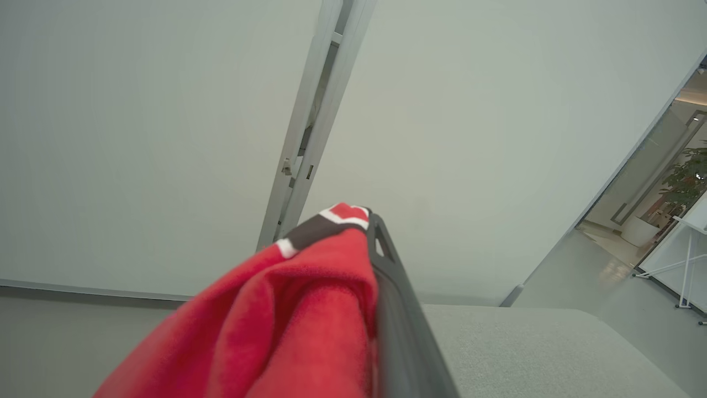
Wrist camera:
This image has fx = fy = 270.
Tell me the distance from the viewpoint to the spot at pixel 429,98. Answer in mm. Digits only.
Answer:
603
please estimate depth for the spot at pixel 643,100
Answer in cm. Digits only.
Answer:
76.3
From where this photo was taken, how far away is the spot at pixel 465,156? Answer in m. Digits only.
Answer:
0.708
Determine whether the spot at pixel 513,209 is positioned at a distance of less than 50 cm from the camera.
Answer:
no
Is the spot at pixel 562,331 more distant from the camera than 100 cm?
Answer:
no
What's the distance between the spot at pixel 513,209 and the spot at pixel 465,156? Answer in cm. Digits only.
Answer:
29.9
